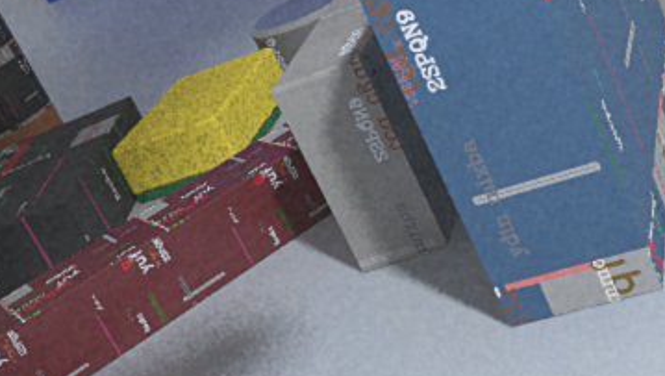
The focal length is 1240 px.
(1) I'm trying to tell which is farther from the camera, the sponge at [200, 125] or the box at [123, 288].
Solution: The sponge.
(2) Of the two, point [460, 104] and point [226, 219], which one is farther back?
Solution: Point [226, 219].
(3) How do point [267, 87] and point [426, 8] compare, which is closer to the camera?
Solution: Point [426, 8].
(4) Which one is closer up, point [310, 200] or point [469, 328]?
Solution: Point [469, 328].
